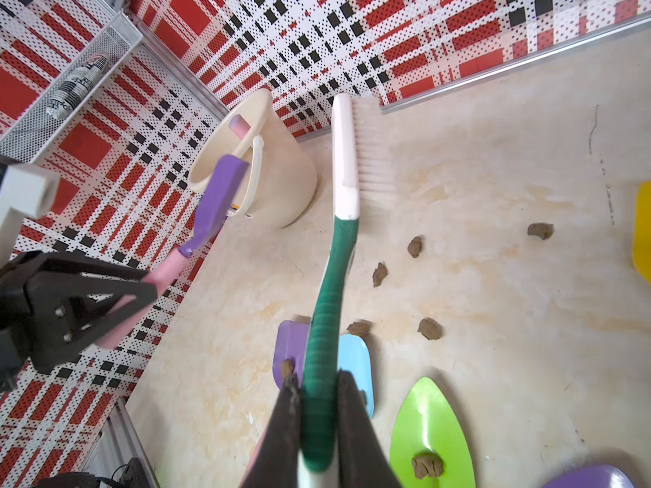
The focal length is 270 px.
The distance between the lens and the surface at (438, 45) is 48 centimeters.
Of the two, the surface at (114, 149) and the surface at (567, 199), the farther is the surface at (114, 149).
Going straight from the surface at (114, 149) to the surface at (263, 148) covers 45 centimeters.
